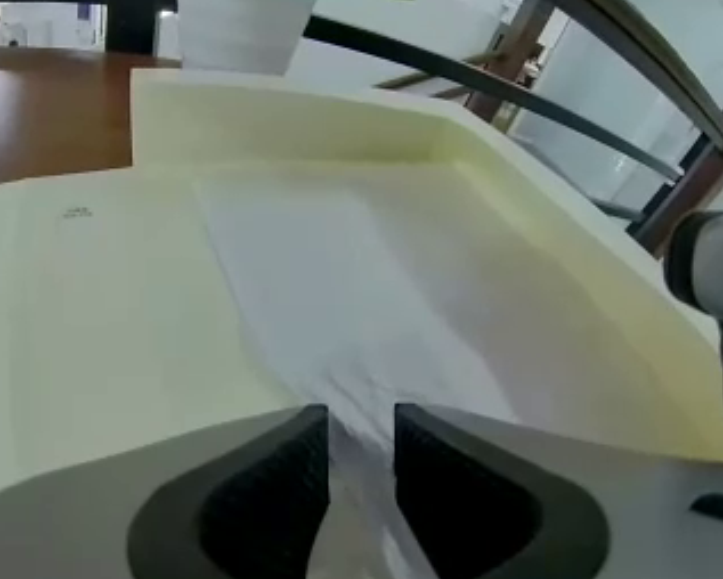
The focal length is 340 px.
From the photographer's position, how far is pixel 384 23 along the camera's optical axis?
1560mm

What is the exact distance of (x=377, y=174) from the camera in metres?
0.218

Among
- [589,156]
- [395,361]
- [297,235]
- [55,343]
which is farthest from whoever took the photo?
[589,156]

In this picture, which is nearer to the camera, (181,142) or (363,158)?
(181,142)

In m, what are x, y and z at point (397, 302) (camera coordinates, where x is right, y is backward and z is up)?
(0.016, -0.155, -0.006)

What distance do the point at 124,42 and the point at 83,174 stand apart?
0.964 feet

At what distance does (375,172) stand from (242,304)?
5.20 inches

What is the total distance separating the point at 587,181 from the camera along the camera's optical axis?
300.5cm

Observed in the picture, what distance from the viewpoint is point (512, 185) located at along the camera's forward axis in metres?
0.192

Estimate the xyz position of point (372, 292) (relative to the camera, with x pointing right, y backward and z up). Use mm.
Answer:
(5, -155, -2)

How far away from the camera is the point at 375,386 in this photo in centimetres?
13.4

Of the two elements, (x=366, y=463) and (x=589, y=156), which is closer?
(x=366, y=463)

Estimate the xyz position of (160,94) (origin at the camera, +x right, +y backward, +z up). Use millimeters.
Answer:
(-97, -134, 91)

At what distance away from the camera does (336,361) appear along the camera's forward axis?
0.424ft

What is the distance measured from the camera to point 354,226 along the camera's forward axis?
181 mm

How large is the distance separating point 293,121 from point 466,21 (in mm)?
2269

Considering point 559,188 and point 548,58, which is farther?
point 548,58

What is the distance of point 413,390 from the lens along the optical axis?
0.138m

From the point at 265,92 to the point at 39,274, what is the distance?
0.134 metres

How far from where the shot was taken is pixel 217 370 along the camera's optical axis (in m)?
0.114

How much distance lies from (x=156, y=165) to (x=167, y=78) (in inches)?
1.94

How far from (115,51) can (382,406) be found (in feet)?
1.521

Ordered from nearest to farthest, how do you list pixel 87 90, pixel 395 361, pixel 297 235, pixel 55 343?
pixel 55 343 → pixel 395 361 → pixel 297 235 → pixel 87 90
